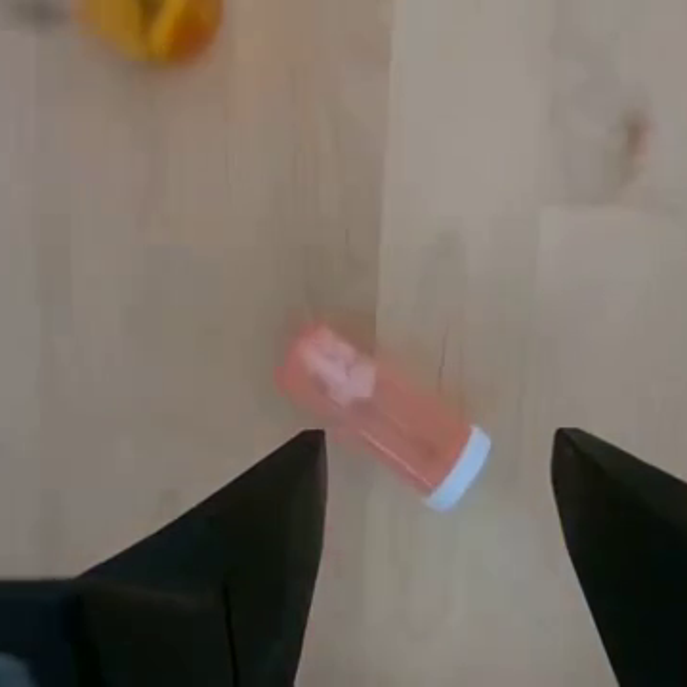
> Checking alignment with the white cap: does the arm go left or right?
right
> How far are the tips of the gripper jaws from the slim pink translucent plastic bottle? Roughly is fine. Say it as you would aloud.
three inches
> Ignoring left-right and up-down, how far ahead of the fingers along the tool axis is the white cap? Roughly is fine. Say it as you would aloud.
two inches
